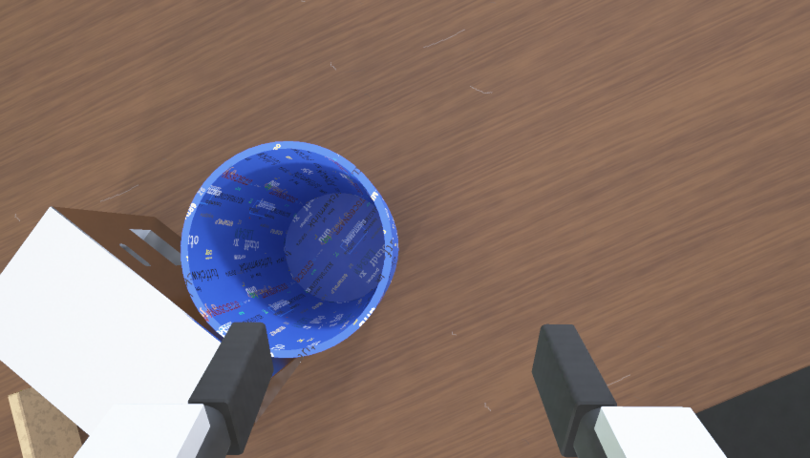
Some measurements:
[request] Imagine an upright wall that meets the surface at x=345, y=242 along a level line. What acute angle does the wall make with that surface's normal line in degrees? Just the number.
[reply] 0
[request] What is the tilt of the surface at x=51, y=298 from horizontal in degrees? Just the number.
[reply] 0
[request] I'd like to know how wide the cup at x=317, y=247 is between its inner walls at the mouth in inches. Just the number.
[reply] 3.5
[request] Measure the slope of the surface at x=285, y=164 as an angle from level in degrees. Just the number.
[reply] 88
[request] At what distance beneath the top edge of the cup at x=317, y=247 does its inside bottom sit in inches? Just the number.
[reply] 4.1
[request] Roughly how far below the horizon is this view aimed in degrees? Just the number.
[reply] 86
